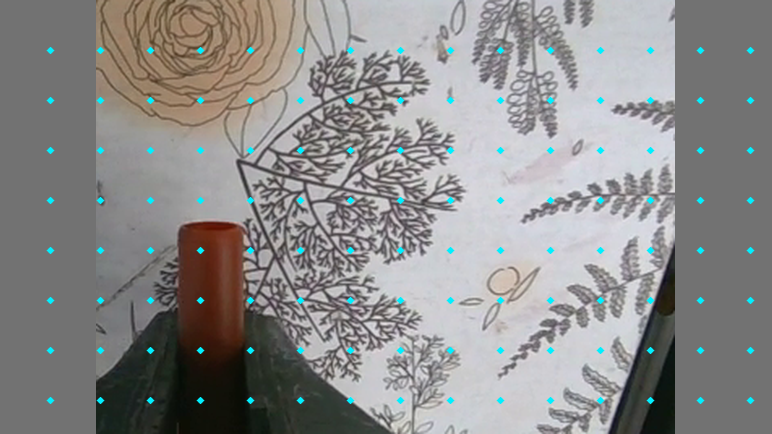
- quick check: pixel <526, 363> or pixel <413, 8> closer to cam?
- Pixel <413, 8>
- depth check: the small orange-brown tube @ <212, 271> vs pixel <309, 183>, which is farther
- Pixel <309, 183>
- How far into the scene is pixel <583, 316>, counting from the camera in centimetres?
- About 17.9 cm
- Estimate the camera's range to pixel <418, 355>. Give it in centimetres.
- About 17.2 cm
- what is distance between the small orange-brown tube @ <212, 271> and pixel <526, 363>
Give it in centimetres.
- About 9.9 cm
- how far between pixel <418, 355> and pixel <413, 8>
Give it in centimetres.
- About 8.1 cm
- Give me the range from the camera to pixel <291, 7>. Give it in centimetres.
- About 12.8 cm
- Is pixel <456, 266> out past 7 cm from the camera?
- Yes
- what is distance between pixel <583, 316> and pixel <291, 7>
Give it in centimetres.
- About 10.2 cm
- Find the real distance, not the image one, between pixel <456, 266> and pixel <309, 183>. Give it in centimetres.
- About 4.0 cm
